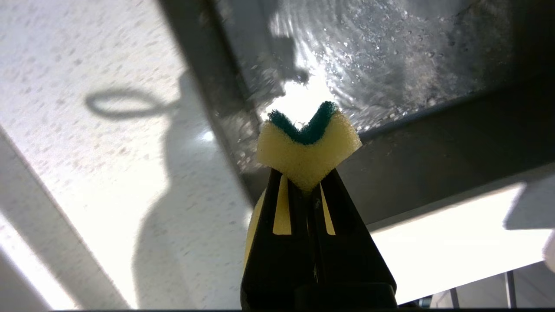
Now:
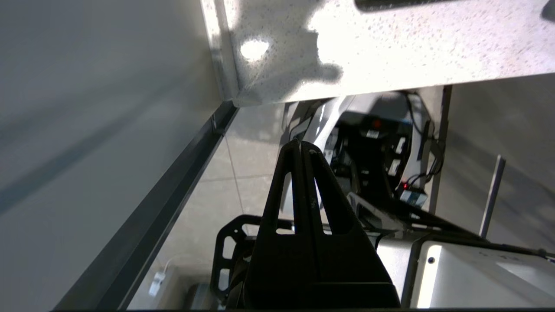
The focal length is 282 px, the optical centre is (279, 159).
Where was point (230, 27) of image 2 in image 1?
[136, 306]
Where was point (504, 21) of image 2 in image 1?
[456, 228]
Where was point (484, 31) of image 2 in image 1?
[437, 242]
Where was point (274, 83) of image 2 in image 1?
out of view
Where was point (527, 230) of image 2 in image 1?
out of view
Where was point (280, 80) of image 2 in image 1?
out of view
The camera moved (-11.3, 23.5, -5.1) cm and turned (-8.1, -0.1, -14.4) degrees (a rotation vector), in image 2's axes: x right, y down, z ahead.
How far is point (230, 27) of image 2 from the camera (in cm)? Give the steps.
In image 1: (136, 306)
Lens distortion: small
With the camera's turn undone = (136, 306) rotated by (8.1, 0.1, 14.4) degrees = (118, 222)
Shift in y = 222 - 27 = 195 px
Pixels from centre = 222 - 159 = 63 px
Depth = (focal length × move down - pixels from centre × move ahead) / shift = (282 × 23.5 - 63 × (-5.1)) / 195 = (6627 - (-321.3)) / 195 = 6948.3 / 195 = 35.6 cm
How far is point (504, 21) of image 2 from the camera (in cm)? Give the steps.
In image 1: (456, 228)
Lens distortion: small
With the camera's turn undone = (456, 228) rotated by (8.1, 0.1, 14.4) degrees = (434, 227)
Shift in y = 227 - 21 = 206 px
Pixels from centre = 227 - 159 = 68 px
Depth = (focal length × move down - pixels from centre × move ahead) / shift = (282 × 23.5 - 68 × (-5.1)) / 206 = (6627 - (-346.8)) / 206 = 6973.8 / 206 = 33.9 cm
